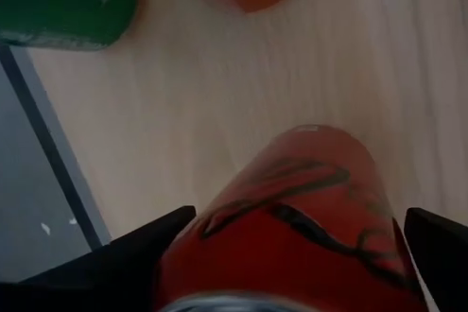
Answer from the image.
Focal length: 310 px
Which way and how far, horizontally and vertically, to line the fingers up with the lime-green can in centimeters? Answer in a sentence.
Correction is 9.7 centimeters left and 6.9 centimeters up.
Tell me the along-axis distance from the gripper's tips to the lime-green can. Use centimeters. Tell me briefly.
4.1 centimeters along the approach axis.
